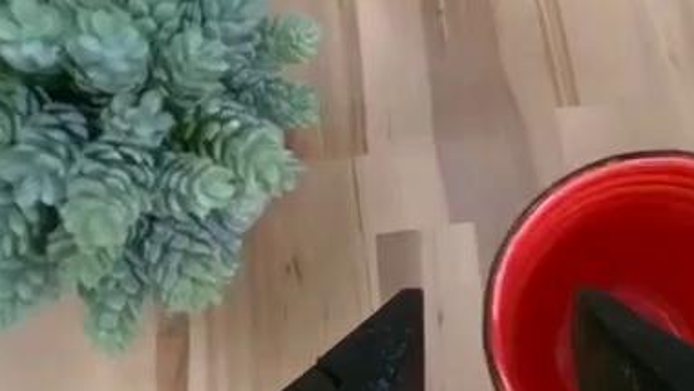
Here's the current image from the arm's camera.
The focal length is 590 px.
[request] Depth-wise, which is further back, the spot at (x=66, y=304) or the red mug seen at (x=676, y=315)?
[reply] spot at (x=66, y=304)
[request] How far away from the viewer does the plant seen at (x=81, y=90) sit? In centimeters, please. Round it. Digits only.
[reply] 18
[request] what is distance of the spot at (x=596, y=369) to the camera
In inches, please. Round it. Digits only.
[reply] 3
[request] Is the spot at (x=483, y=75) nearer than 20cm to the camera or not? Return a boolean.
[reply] false
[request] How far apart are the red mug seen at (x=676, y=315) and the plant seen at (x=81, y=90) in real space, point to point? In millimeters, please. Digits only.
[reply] 186
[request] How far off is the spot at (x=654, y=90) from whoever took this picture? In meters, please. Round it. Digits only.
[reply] 0.25
